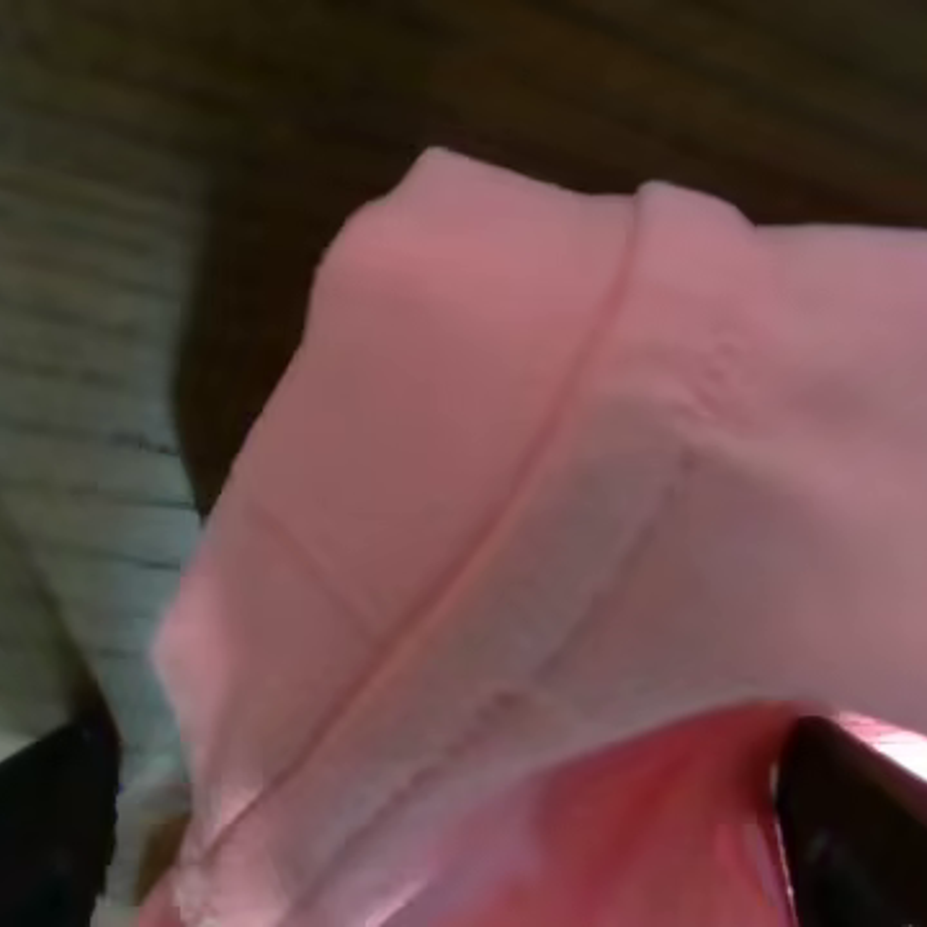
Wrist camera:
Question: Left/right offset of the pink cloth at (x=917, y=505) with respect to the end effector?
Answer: 4 cm to the right to line up with the pink cloth at (x=917, y=505).

